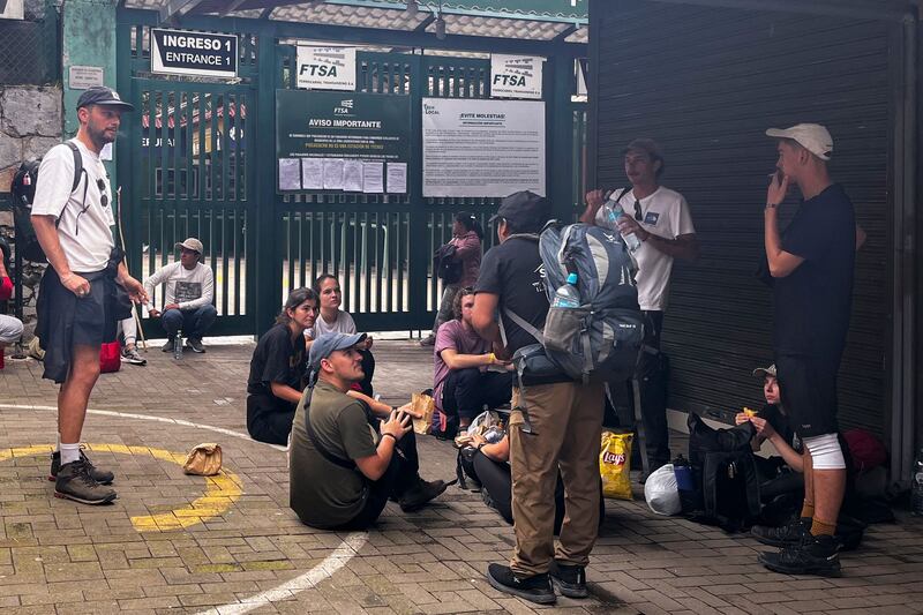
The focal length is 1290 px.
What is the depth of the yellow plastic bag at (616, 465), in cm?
757.0
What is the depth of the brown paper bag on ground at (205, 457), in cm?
778.5
